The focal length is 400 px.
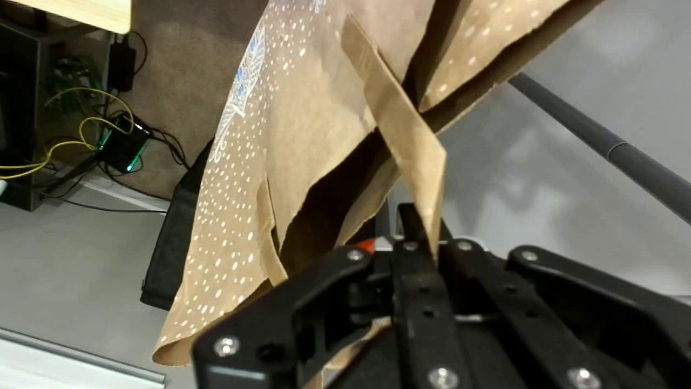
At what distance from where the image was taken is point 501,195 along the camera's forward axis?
0.90 metres

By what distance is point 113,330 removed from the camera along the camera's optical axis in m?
1.40

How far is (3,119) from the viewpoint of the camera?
1181 mm

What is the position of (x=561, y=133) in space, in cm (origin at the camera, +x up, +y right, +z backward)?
(12.3, 42.5, -79.1)

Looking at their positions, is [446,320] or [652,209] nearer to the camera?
[446,320]

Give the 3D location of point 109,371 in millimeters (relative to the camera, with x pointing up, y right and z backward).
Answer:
(-582, -785, -1306)

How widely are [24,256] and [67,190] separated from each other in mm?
306

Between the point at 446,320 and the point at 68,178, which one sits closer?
the point at 446,320

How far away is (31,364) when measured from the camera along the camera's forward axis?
1233 millimetres

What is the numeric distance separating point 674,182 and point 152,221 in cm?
193.4

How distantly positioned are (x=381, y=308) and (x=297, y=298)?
36mm

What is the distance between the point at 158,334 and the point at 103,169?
0.90m

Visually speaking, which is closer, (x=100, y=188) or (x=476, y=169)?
(x=476, y=169)

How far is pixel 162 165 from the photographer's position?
1.87 m

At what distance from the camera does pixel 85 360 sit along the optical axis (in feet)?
4.28

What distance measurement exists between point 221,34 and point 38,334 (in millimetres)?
1222

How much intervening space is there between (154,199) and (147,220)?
0.471 feet

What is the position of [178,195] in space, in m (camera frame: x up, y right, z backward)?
(-0.001, -0.460, -1.078)

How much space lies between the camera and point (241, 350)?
8.6 centimetres

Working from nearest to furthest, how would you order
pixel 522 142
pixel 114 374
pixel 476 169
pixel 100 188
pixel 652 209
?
pixel 652 209 < pixel 522 142 < pixel 476 169 < pixel 114 374 < pixel 100 188

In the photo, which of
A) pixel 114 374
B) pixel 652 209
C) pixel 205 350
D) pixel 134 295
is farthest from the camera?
pixel 134 295

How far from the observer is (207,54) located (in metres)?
1.58

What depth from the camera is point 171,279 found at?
4.174 ft
